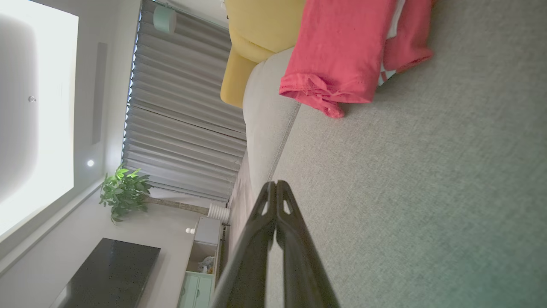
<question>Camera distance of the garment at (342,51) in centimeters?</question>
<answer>18</answer>
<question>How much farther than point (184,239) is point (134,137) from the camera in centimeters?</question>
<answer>47</answer>
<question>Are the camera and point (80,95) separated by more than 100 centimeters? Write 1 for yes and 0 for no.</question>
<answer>1</answer>
